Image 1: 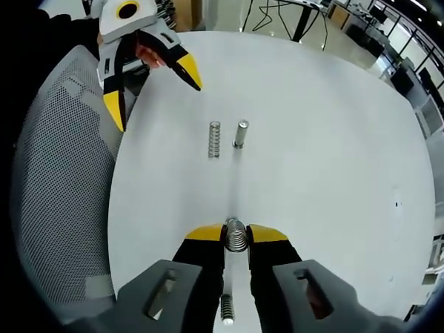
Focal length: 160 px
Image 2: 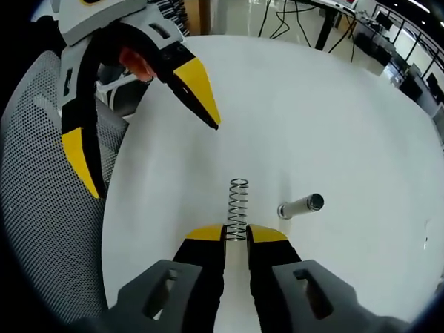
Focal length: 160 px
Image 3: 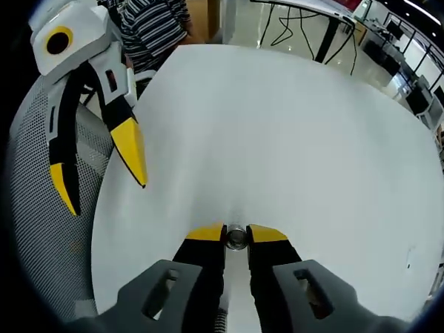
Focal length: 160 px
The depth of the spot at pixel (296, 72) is 10.4 inches.
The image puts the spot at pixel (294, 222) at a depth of 6.1 inches.
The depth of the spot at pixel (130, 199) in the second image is 5.7 inches.
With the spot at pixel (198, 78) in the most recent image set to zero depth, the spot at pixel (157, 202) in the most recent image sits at -3.5 inches.
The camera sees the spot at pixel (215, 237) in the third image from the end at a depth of 3.6 inches.
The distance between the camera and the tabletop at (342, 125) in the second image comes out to 7.4 inches.
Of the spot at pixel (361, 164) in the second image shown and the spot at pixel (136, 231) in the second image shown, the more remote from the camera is the spot at pixel (361, 164) in the second image shown.
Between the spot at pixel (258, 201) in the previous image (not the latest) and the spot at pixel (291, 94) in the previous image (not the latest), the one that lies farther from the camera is the spot at pixel (291, 94) in the previous image (not the latest).
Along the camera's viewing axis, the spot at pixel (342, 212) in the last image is 6.1 inches out.
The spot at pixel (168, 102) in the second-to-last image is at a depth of 8.0 inches.
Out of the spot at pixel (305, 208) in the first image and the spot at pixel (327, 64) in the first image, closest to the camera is the spot at pixel (305, 208) in the first image.
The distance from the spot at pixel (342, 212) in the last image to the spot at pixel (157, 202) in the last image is 9.2 inches.
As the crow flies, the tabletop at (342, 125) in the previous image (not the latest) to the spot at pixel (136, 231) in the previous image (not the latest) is 12.2 inches.
